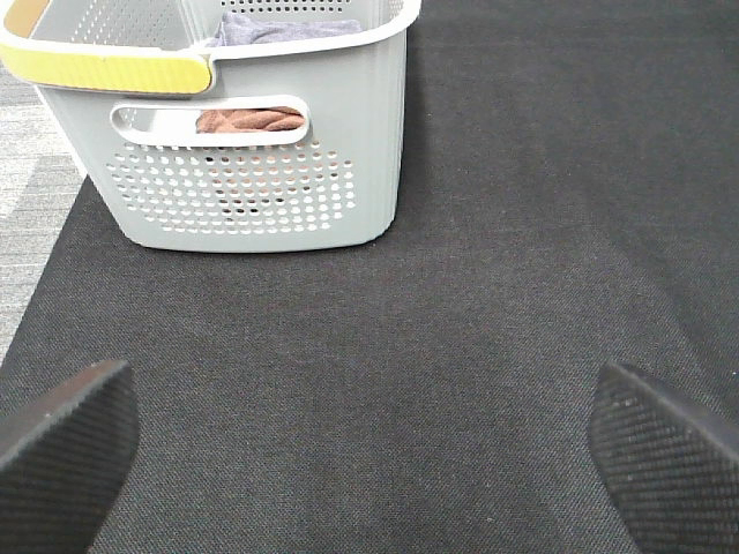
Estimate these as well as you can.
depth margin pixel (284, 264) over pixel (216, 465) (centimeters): 9.1
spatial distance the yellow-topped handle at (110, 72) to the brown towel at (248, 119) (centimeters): 10.5
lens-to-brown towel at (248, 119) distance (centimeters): 38.6
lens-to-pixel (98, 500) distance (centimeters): 9.6
